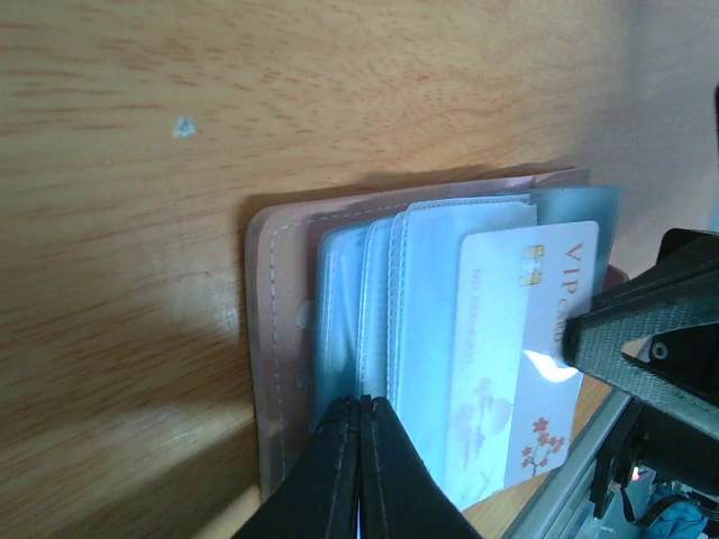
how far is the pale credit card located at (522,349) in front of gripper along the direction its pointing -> Approx. 1.4 inches.
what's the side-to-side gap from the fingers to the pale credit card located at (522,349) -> Roughly 1.9 inches to the right.
